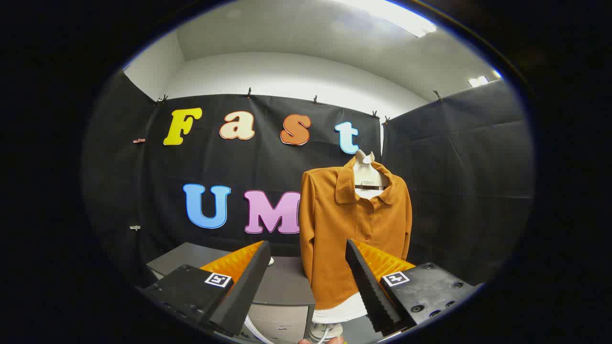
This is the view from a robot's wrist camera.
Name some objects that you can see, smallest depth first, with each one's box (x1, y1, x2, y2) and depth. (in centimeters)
1. orange jacket: [299, 157, 412, 309]; 45.0 cm
2. blue letter U: [183, 184, 231, 228]; 75.2 cm
3. black curtain: [141, 95, 380, 261]; 92.3 cm
4. purple letter M: [244, 190, 300, 234]; 95.1 cm

